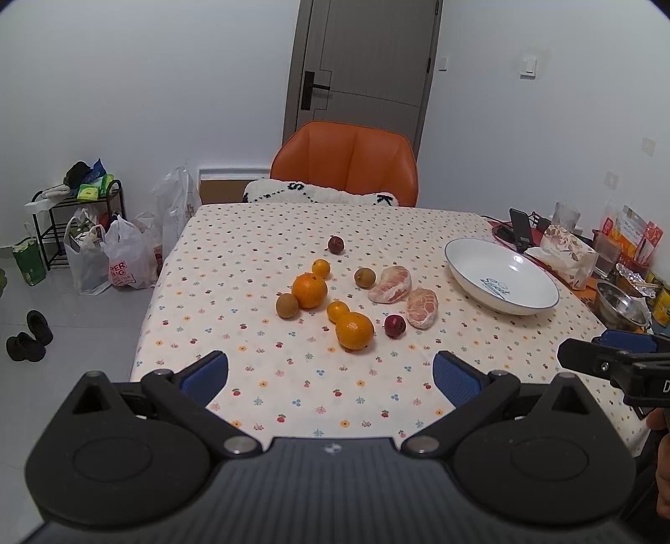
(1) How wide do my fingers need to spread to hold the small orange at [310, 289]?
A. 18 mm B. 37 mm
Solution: B
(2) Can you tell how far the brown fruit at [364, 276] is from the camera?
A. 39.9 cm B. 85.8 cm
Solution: A
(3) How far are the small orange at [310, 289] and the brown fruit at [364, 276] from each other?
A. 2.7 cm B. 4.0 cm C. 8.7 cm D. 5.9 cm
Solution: C
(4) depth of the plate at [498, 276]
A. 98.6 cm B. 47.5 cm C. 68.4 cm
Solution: B
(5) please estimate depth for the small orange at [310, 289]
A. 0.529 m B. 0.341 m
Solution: B
